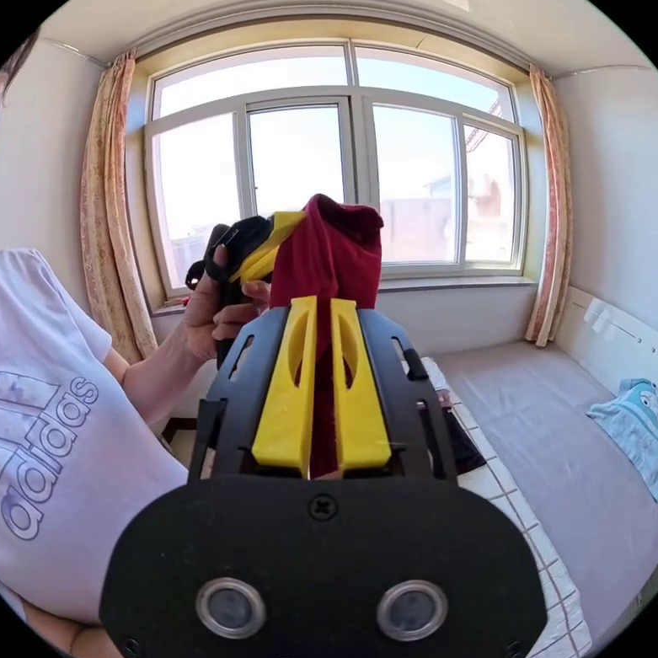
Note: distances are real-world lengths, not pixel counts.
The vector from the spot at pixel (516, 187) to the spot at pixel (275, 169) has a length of 2.13 meters.
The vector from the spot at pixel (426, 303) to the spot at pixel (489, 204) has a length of 1.16 meters.
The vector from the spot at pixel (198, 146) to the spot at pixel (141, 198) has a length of 0.60 meters.
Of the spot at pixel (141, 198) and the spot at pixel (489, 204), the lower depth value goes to the spot at pixel (141, 198).
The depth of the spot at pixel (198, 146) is 1.29 meters.
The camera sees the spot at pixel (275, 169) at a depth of 1.43 meters.
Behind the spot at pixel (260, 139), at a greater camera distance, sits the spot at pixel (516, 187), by 0.20 meters.
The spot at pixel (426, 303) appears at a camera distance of 1.62 meters.
